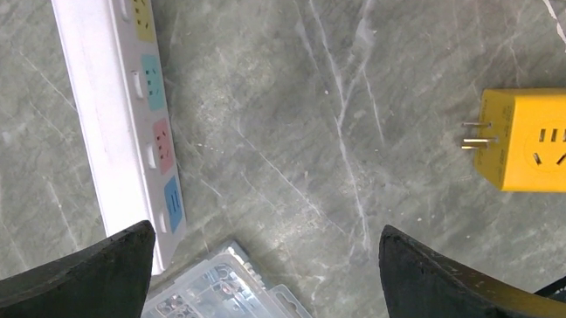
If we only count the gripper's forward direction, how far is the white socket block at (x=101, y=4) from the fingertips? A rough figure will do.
10 centimetres

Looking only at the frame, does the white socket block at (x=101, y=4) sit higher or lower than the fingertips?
Higher

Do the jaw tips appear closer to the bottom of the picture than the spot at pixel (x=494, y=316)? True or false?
False

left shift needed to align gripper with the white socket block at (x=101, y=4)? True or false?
True

